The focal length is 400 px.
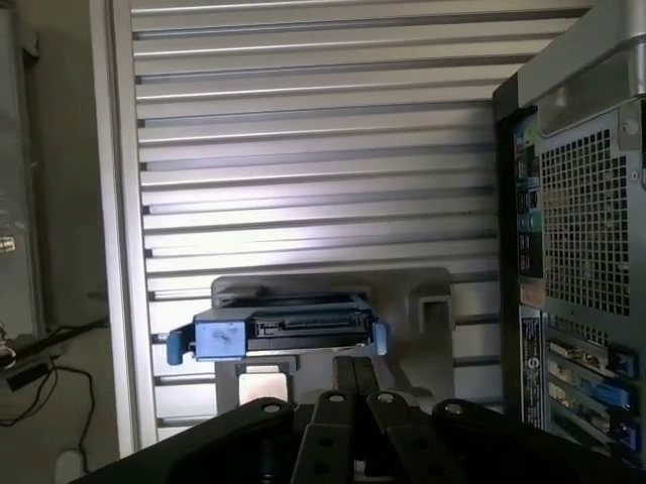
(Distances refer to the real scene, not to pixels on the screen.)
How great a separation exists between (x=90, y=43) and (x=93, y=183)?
42.1 centimetres

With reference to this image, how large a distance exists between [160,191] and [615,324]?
361mm

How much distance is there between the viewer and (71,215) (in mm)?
1191

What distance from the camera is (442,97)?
359 millimetres

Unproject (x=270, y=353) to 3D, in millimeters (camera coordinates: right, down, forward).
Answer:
(-28, 57, 210)

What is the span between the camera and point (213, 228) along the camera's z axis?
0.364 m

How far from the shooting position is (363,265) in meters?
0.363

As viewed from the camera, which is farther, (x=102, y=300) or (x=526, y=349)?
(x=102, y=300)

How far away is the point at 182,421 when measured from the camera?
36.6 cm

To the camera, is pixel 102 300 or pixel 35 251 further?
pixel 102 300

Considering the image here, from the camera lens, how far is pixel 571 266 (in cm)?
27.3

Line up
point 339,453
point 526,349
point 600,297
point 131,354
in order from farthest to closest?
1. point 131,354
2. point 526,349
3. point 600,297
4. point 339,453

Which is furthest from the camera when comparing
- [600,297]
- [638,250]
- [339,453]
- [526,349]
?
[526,349]

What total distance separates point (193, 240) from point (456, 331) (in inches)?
10.10

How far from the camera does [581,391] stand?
278mm

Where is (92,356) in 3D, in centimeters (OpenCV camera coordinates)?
(-70.0, 33.5, 119.7)

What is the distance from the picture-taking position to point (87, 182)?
3.901ft

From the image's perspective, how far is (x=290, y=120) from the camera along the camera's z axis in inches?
14.21

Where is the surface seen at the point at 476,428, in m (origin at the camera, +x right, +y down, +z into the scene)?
(0.037, 0.044, 0.095)

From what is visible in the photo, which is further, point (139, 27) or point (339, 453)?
point (139, 27)

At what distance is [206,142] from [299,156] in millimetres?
86

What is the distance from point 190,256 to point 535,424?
0.343m

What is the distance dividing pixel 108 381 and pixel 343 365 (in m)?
1.295
